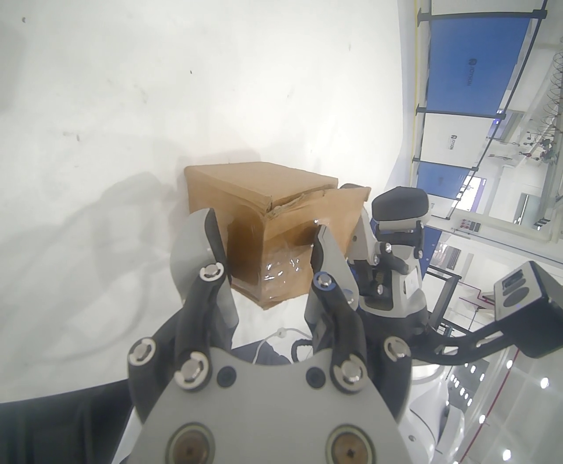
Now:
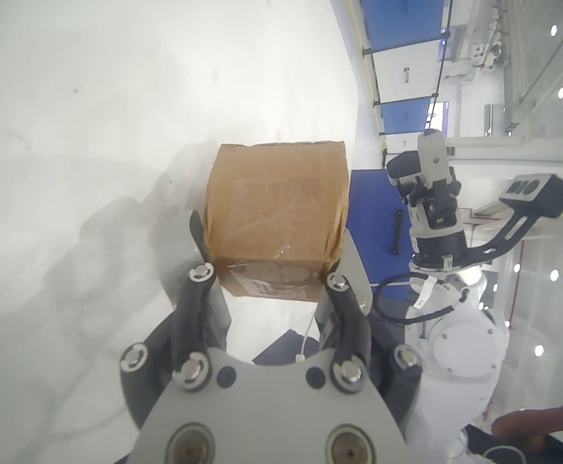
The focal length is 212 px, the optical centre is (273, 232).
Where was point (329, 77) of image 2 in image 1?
[378, 125]
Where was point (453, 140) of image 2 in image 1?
[481, 217]
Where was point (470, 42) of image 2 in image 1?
[523, 130]
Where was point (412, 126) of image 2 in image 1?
[444, 192]
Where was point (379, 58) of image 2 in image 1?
[430, 119]
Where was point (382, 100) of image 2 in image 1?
[422, 158]
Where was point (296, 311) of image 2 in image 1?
[282, 324]
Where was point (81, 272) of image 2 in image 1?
[136, 216]
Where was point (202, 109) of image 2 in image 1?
[266, 122]
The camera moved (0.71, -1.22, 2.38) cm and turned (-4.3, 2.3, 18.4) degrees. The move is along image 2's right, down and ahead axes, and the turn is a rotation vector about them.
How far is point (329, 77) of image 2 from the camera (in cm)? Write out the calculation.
Match in image 1: (378, 125)
Lens distortion: small
Without the rotation = (378, 125) rotated by (4.3, -2.3, -18.4) degrees = (330, 79)
Parallax in y = 79 − 77 = 2 px, too small to triangulate
Depth by eye ≈ 39.1 cm
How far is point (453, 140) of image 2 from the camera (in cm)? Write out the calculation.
Match in image 1: (481, 217)
Lens distortion: too large to triangulate
Depth by eye ≈ 473.2 cm
